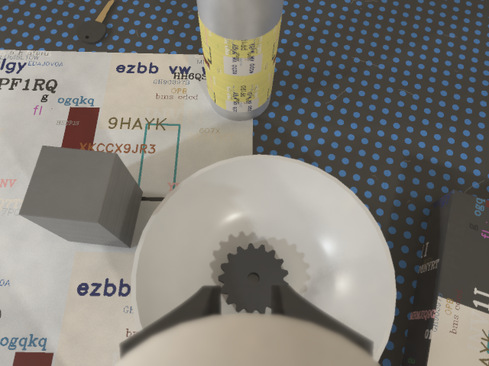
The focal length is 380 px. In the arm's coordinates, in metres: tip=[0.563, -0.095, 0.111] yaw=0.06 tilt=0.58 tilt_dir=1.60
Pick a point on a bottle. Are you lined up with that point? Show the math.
Bottle: pixel (239, 54)
Spot straight below the gripper: (241, 321)
Gap right in the picture ≈ -0.002 m
Gap up in the picture ≈ 0.173 m
Picture right, in the arm's axes = (cos(yaw), sin(yaw)) = (cos(0.06), sin(0.06)) = (0.998, 0.060)
Picture up, in the arm's axes = (-sin(yaw), cos(yaw)) = (-0.060, 0.998)
Move = gap right · picture right + gap up · picture up = -0.002 · (0.998, 0.060) + 0.173 · (-0.060, 0.998) = (-0.012, 0.173) m
New position = tip + move = (0.563, -0.095) + (-0.012, 0.173) = (0.551, 0.078) m
Distance to move = √((-0.012)² + 0.173²) = 0.173 m
Lined up (within 0.02 m)? 0.173 ≥ 0.02, so no
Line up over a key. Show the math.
Key: pixel (95, 27)
Spot straight below the gripper: (241, 321)
Gap right in the picture ≈ -0.148 m
Gap up in the picture ≈ 0.280 m
Picture right, in the arm's axes = (cos(yaw), sin(yaw)) = (cos(0.06), sin(0.06)) = (0.998, 0.060)
Picture up, in the arm's axes = (-sin(yaw), cos(yaw)) = (-0.060, 0.998)
Move = gap right · picture right + gap up · picture up = -0.148 · (0.998, 0.060) + 0.280 · (-0.060, 0.998) = (-0.165, 0.271) m
New position = tip + move = (0.563, -0.095) + (-0.165, 0.271) = (0.398, 0.176) m
Distance to move = √((-0.165)² + 0.271²) = 0.317 m
Lined up before moving (within 0.02 m)? 0.317 ≥ 0.02, so no
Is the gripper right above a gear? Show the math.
Gear: pixel (246, 268)
Spot straight below the gripper: (241, 321)
Gap right in the picture ≈ 0.004 m
Gap up in the picture ≈ 0.038 m
Picture right, in the arm's axes = (cos(yaw), sin(yaw)) = (cos(0.06), sin(0.06)) = (0.998, 0.060)
Picture up, in the arm's axes = (-sin(yaw), cos(yaw)) = (-0.060, 0.998)
Move = gap right · picture right + gap up · picture up = 0.004 · (0.998, 0.060) + 0.038 · (-0.060, 0.998) = (0.002, 0.038) m
New position = tip + move = (0.563, -0.095) + (0.002, 0.038) = (0.565, -0.057) m
Distance to move = √(0.002² + 0.038²) = 0.038 m
Lined up (within 0.02 m)? 0.038 ≥ 0.02, so no
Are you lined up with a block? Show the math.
Block: pixel (83, 197)
Spot straight below the gripper: (241, 321)
Gap right in the picture ≈ -0.100 m
Gap up in the picture ≈ 0.072 m
Picture right, in the arm's axes = (cos(yaw), sin(yaw)) = (cos(0.06), sin(0.06)) = (0.998, 0.060)
Picture up, in the arm's axes = (-sin(yaw), cos(yaw)) = (-0.060, 0.998)
Move = gap right · picture right + gap up · picture up = -0.100 · (0.998, 0.060) + 0.072 · (-0.060, 0.998) = (-0.104, 0.066) m
New position = tip + move = (0.563, -0.095) + (-0.104, 0.066) = (0.459, -0.029) m
Distance to move = √((-0.104)² + 0.066²) = 0.123 m
Lined up (within 0.02 m)? 0.123 ≥ 0.02, so no
